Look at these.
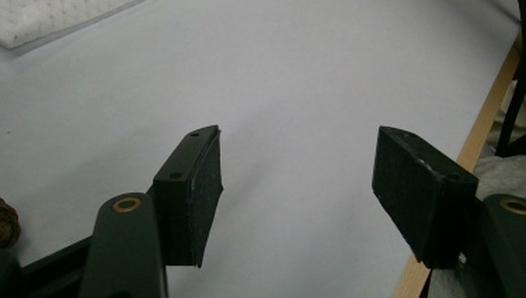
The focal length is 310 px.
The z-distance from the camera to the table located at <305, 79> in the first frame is 19 cm.
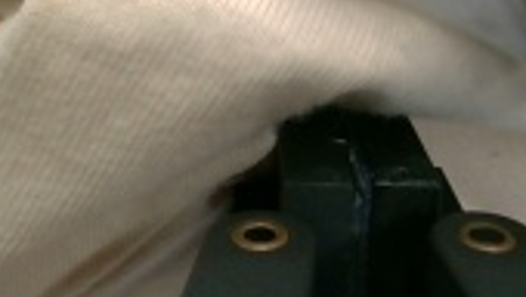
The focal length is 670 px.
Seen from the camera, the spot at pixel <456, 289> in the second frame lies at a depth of 7 cm.
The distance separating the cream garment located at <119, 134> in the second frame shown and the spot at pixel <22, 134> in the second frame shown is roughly 1 cm.
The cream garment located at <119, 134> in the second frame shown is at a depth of 8 cm.
